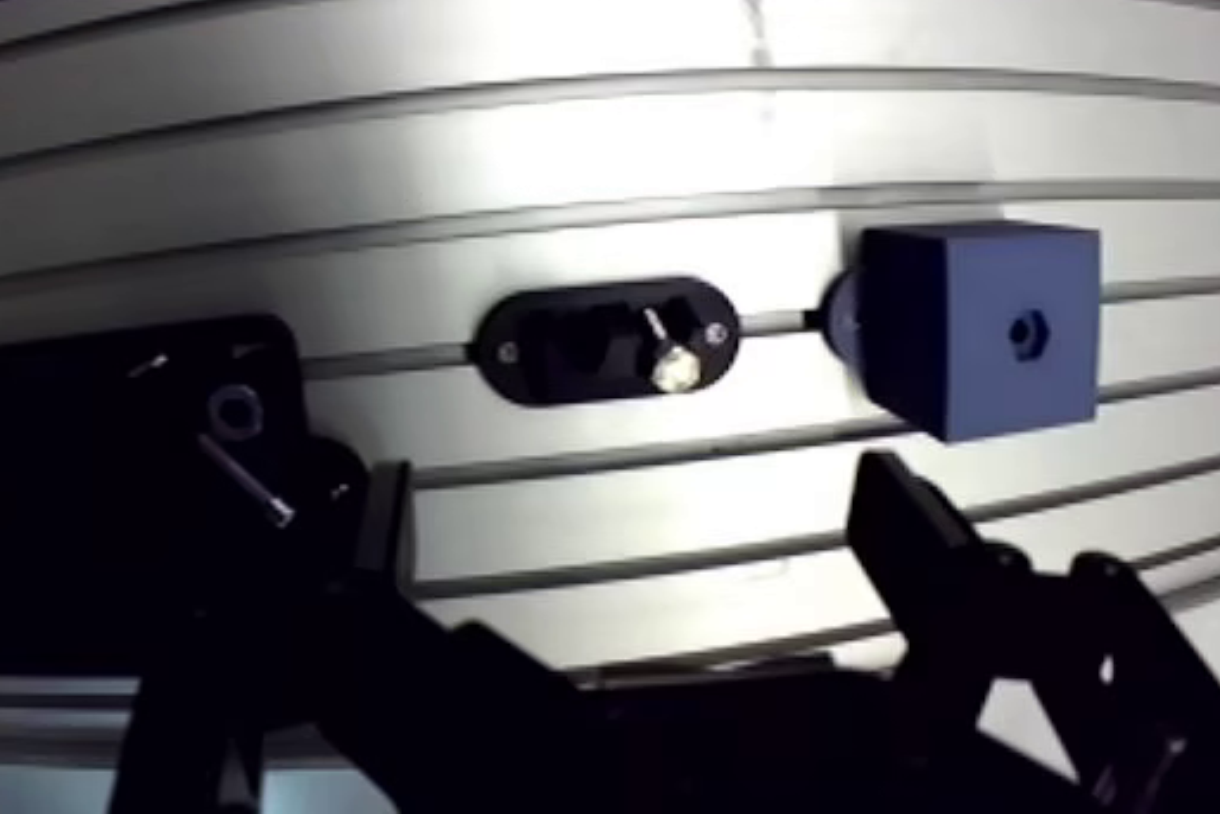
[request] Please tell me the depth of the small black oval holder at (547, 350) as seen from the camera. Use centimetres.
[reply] 34.0 centimetres
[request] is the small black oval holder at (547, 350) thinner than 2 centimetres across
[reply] No
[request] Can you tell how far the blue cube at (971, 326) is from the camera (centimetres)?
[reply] 28.7 centimetres
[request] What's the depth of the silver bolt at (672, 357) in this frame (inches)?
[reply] 12.1 inches
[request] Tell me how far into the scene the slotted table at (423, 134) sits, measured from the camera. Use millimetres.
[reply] 339 millimetres
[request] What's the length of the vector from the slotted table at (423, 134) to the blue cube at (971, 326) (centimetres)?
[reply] 21.5 centimetres
